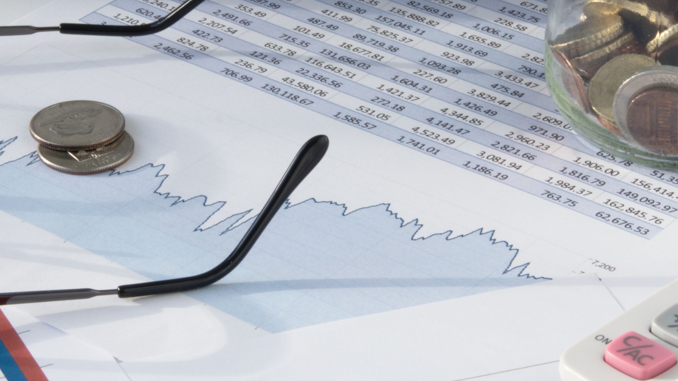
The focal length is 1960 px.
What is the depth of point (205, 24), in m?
0.533
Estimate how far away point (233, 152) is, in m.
0.474
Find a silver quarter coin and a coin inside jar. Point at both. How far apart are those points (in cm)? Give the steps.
Silver quarter coin: pixel (77, 125), depth ≈ 47.9 cm
Coin inside jar: pixel (667, 111), depth ≈ 45.0 cm
Difference in the image plane ≈ 13.9 cm
Depth difference = 47.9 − 45.0 = 2.9 cm
Straight-line distance = √(difference in the image plane² + depth difference²) = √(13.9² + 2.9²) = 14.2 cm
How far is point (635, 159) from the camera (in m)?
0.467
